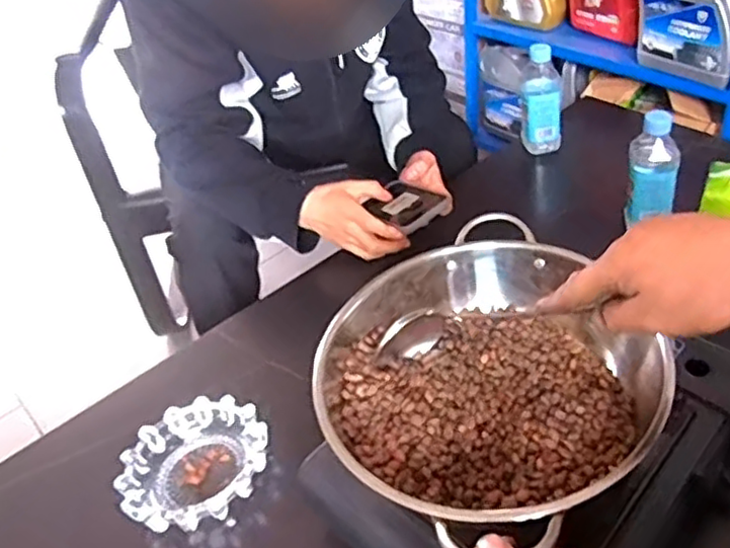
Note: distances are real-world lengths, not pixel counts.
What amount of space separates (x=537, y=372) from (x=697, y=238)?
0.730 feet

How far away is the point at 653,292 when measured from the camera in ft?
1.187

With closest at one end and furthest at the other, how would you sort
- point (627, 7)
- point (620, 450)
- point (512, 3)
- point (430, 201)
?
1. point (620, 450)
2. point (430, 201)
3. point (627, 7)
4. point (512, 3)

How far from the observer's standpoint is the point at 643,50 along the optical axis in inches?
50.21

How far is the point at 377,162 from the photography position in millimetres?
1149

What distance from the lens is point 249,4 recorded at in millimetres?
918

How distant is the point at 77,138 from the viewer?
1256 millimetres

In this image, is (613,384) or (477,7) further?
(477,7)

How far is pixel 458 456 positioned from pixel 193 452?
0.311 m

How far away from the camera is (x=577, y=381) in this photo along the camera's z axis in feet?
1.734

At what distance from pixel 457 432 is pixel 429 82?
0.711 meters

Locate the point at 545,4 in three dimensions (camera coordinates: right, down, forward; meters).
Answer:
(0.429, -0.643, 1.479)

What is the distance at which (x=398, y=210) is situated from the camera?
0.861 meters

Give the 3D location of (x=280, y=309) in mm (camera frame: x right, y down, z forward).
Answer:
(-103, 43, 913)

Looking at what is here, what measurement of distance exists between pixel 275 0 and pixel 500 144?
1.012 m

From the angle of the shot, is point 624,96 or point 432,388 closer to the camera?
point 432,388

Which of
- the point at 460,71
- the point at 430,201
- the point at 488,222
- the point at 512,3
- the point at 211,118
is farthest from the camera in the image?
the point at 460,71

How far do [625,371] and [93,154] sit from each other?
3.444 feet

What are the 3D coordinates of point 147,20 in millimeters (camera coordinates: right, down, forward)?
(-278, -334, 902)

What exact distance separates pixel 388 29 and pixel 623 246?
2.462ft

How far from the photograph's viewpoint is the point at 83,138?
49.41 inches

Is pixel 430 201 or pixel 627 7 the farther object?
pixel 627 7

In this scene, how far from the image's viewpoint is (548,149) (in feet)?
3.341
